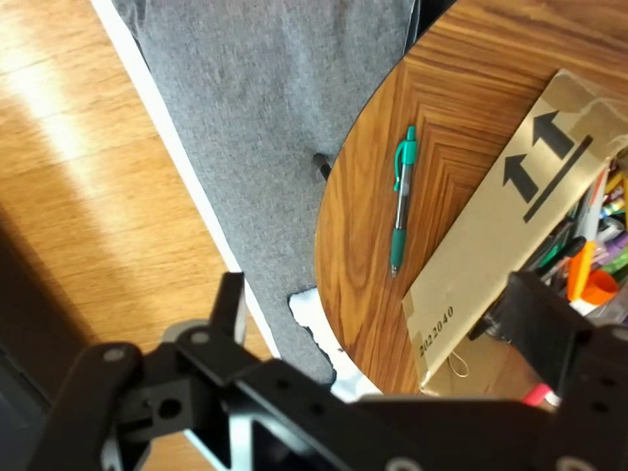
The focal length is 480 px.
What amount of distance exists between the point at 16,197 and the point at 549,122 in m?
1.577

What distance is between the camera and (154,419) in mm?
111

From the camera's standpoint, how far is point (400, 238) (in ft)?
1.360

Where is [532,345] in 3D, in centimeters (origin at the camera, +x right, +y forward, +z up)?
(6.4, 14.6, -3.3)

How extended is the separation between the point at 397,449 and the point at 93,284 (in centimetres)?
180.2

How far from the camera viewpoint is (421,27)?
2.401 ft

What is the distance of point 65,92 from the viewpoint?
1.276 meters

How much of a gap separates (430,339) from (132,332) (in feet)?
5.491

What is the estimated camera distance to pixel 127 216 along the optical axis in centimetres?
151.3

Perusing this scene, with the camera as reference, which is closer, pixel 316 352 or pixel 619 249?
pixel 619 249

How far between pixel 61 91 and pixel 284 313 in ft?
2.820

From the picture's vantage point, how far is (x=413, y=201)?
1.323ft

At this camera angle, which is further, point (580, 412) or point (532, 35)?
point (532, 35)

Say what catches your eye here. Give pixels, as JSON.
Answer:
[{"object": "clear barrel", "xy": [401, 195]}]

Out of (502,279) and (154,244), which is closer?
(502,279)

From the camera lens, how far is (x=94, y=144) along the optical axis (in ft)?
4.484

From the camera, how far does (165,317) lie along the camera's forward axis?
1774mm

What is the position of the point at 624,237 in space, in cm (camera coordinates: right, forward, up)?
(22.2, 35.9, -0.2)
